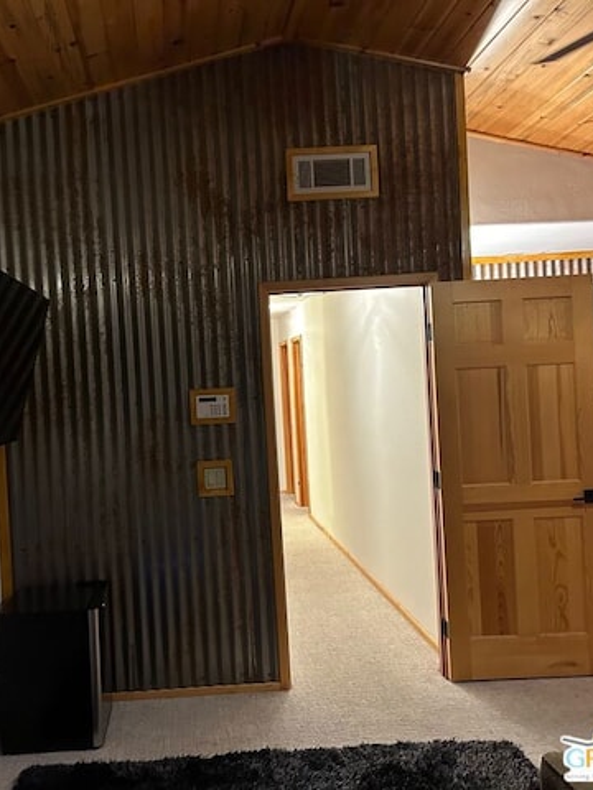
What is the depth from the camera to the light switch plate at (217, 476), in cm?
337.5
